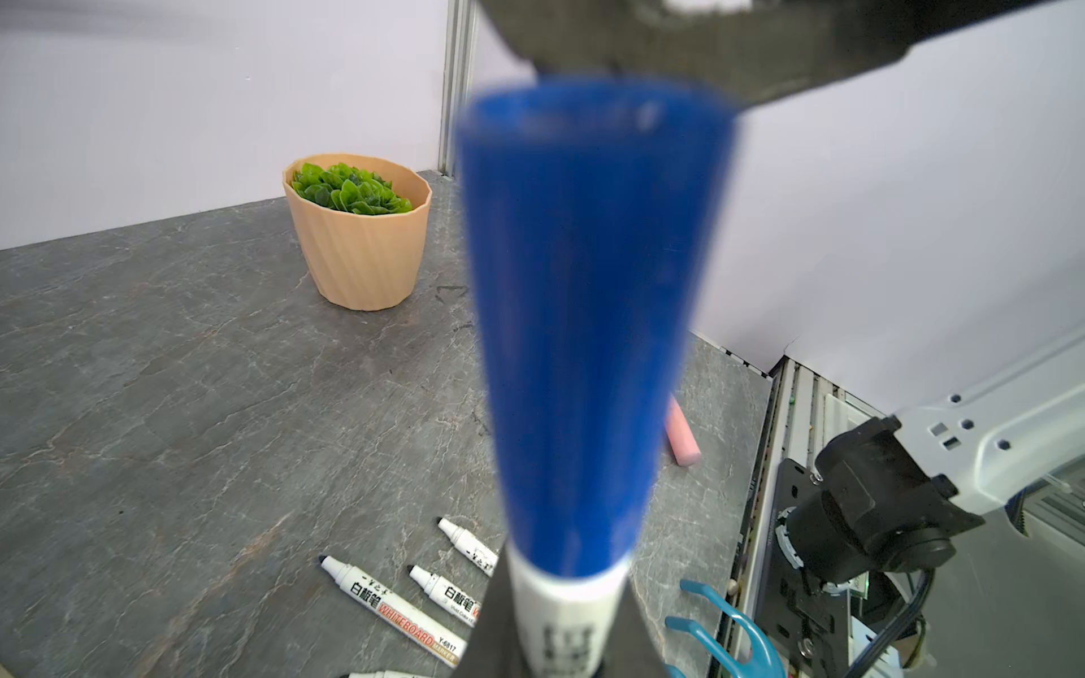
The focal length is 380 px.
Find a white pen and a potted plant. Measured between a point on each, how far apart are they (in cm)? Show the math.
White pen: at (356, 582), depth ≈ 8.9 cm
Potted plant: at (356, 199), depth ≈ 36.3 cm
Gap across the image ≈ 22.3 cm
Depth gap = 36.3 - 8.9 = 27.4 cm
Total distance = √(gap across the image² + depth gap²) = √(22.3² + 27.4²) = 35.3 cm
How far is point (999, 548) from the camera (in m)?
0.433
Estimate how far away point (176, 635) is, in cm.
21.8
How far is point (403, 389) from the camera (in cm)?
37.5
